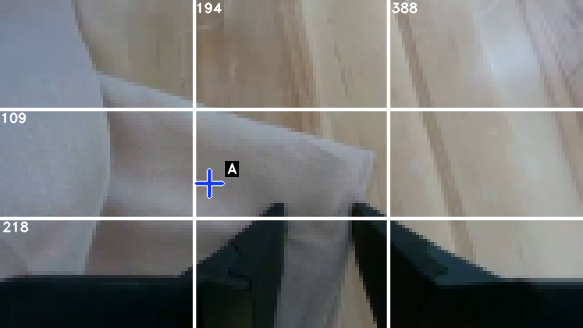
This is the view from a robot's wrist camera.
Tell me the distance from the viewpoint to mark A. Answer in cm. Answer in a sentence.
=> In this image, the depth of mark A is roughly 11.6 cm.
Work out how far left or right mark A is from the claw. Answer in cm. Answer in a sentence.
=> Seen from the wrist camera, mark A is offset from the fingertips by 4.3 cm to the left.
